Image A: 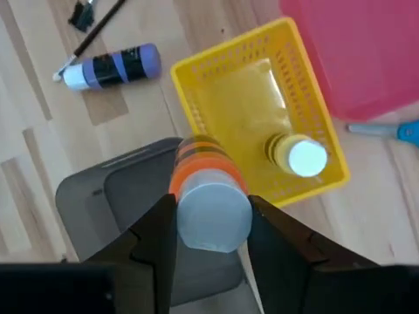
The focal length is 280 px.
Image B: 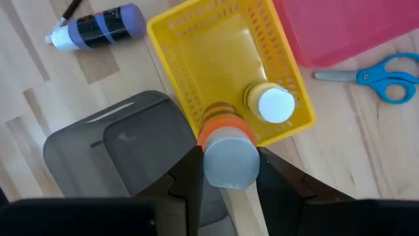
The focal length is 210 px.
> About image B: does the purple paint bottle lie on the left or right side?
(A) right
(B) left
B
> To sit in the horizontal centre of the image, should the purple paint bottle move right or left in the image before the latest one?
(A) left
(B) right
B
